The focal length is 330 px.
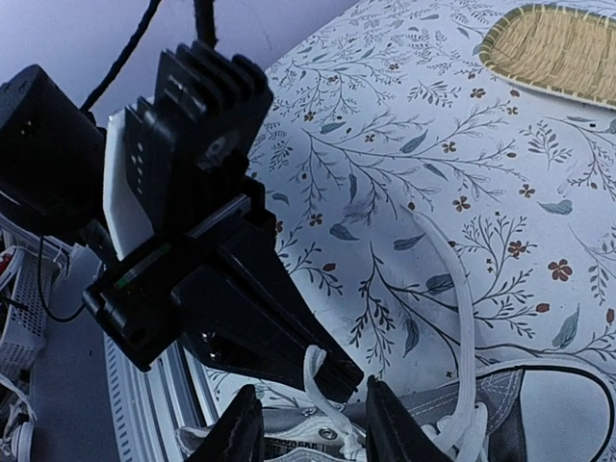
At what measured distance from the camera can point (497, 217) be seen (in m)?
0.216

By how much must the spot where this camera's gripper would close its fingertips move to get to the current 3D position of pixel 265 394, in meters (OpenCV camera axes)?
(-0.037, 0.079, 0.145)

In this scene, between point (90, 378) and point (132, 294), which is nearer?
point (132, 294)

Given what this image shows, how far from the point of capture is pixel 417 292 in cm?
22.2

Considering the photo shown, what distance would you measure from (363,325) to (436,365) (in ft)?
0.203

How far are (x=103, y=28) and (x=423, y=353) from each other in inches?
26.47

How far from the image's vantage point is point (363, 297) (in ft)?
0.792

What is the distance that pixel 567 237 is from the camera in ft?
0.588

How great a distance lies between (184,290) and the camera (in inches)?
4.41

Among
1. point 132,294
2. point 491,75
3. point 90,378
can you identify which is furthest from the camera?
point 90,378

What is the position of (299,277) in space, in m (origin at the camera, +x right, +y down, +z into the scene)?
(-0.008, 0.042, 0.281)

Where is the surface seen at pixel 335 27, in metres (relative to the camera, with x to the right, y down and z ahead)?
(0.047, -0.366, 0.519)

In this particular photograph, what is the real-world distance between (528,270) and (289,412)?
17.9 cm

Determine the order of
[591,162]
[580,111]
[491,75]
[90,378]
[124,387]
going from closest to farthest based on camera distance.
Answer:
[591,162] → [580,111] → [491,75] → [124,387] → [90,378]

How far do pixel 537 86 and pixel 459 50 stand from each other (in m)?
0.154

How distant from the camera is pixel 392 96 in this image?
0.341 m

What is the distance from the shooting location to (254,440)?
0.269 feet

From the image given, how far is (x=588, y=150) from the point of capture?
194 millimetres

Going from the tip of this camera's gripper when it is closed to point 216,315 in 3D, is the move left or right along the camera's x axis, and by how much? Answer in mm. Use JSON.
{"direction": "left", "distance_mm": 35}

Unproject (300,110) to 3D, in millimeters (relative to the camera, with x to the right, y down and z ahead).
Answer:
(-12, -158, 418)

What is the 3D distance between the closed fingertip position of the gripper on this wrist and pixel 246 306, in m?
0.042

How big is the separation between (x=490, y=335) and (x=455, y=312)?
29 mm

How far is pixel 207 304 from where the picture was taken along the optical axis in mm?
113

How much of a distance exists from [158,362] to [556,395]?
358 millimetres

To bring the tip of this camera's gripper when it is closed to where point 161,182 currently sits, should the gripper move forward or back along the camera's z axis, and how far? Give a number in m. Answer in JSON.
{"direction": "back", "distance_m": 0.018}

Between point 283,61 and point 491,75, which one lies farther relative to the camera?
point 283,61
